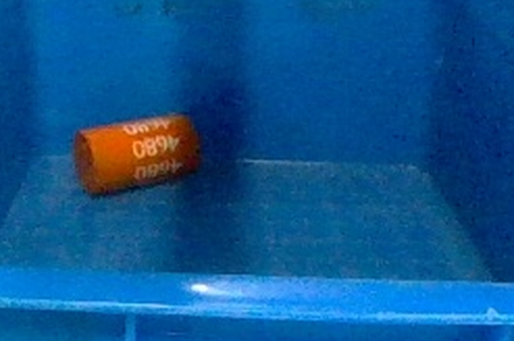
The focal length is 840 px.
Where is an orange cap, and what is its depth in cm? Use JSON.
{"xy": [134, 154], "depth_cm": 56.5}
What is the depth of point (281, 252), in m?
0.516
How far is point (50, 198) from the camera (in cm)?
56.4
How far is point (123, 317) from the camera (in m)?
0.184
